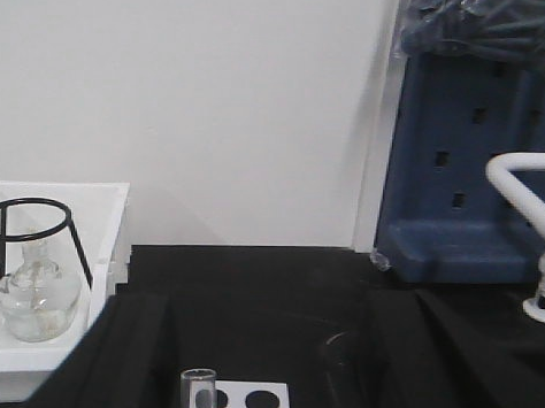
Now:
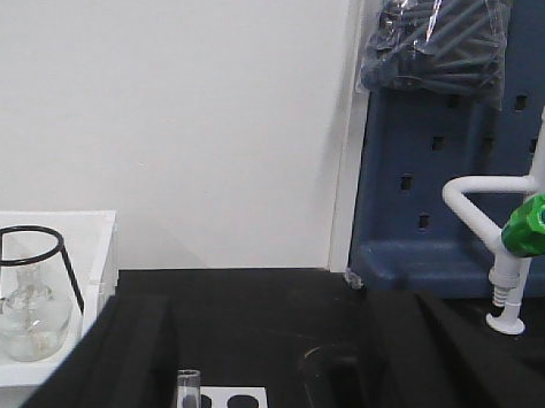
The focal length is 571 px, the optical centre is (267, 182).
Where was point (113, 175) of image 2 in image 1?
[127, 143]
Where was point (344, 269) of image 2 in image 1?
[370, 249]
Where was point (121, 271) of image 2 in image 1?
[134, 246]
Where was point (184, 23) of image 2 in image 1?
out of view
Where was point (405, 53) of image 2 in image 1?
[452, 13]
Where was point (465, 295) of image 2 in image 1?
[501, 281]
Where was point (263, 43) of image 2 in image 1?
[291, 1]
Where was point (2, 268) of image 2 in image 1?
[7, 243]
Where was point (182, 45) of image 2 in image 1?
[202, 2]
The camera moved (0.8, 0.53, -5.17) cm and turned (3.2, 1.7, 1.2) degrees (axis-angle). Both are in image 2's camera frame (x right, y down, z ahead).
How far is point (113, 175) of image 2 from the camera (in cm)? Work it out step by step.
Same point in image 1: (127, 143)
Lens distortion: small
Corrected for the turn = (127, 143) rotated by (-3.2, -1.7, -1.2) degrees = (109, 178)
Disparity in x = 109 - 113 = -4 px, too small to triangulate
Depth ≈ 73.5 cm
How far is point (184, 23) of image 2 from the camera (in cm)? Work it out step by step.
Same point in image 1: out of view, so can't triangulate
Depth ≈ 68.3 cm
